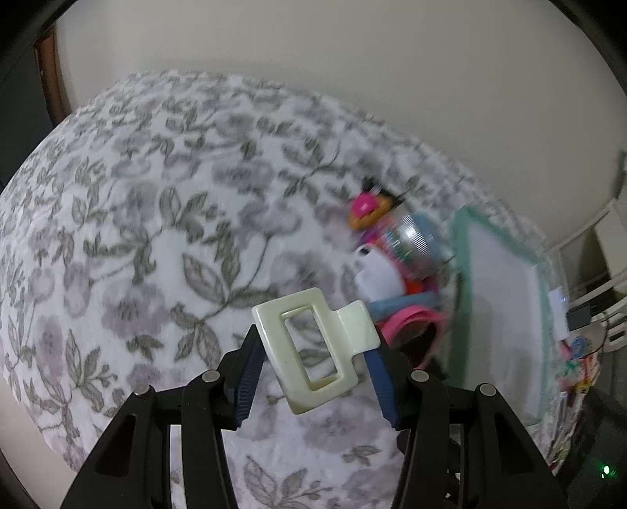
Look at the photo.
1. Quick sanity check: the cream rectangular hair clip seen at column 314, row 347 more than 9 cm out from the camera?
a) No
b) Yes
b) Yes
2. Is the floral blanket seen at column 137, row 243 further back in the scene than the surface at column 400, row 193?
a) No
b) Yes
a) No
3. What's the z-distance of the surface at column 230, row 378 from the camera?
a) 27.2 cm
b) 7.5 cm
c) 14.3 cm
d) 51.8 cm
b) 7.5 cm
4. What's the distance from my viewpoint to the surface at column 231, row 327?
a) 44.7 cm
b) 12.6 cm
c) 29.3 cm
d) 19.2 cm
d) 19.2 cm
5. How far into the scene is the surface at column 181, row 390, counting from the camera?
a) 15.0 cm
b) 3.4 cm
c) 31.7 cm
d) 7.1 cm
d) 7.1 cm
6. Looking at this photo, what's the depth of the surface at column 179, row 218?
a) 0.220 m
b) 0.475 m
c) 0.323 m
a) 0.220 m
